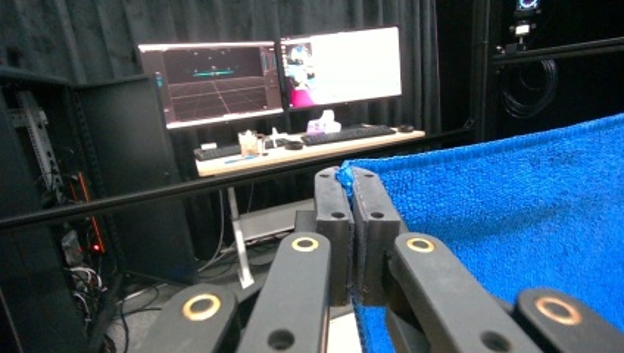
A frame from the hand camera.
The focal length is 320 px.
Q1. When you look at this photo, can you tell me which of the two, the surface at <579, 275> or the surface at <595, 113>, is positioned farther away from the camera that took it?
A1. surface at <595, 113>

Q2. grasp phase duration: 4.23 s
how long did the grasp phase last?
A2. 4.23 s

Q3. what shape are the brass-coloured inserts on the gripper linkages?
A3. round rings

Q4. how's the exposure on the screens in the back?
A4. The right-hand screen is mostly blown out to white, while the left one is darker and still shows a grid.

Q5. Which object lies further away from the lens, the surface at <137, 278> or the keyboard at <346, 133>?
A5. surface at <137, 278>

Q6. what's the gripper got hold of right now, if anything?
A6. blue towel-like cloth

